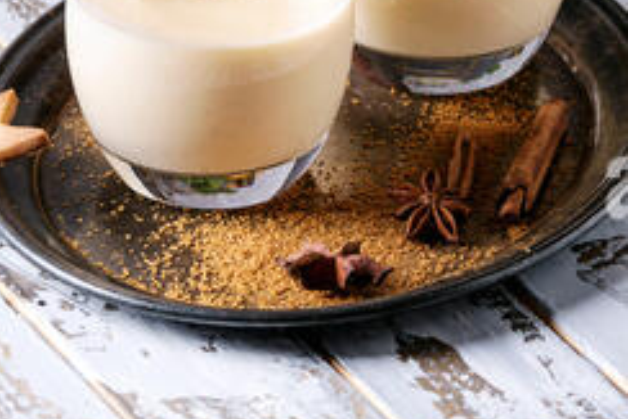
<question>Is it more than 0.4 m from the camera to the surface at (253, 65)?</question>
<answer>Yep.</answer>
<question>How far is the creamy eggnog drink at (209, 57) from me, looking through this camera?</question>
<answer>Roughly 0.631 m.</answer>
<question>please estimate depth for the cinnamon stick at (534, 163)</question>
<answer>Roughly 0.668 m.</answer>
<question>depth from camera for the surface at (570, 230)</question>
<answer>Roughly 0.640 m.</answer>
<question>What is the direct line distance between the surface at (438, 322) and the creamy eggnog drink at (209, 57)?</question>
<answer>Roughly 0.093 m.</answer>
<question>Estimate how far from the lens the surface at (438, 322) is.</question>
<answer>Roughly 0.625 m.</answer>
<question>Can you measure the cinnamon stick at (534, 163) to the surface at (570, 230)?</question>
<answer>Roughly 0.032 m.</answer>
<question>Please report the distance between the lens and the surface at (207, 278).</question>
<answer>Roughly 0.634 m.</answer>
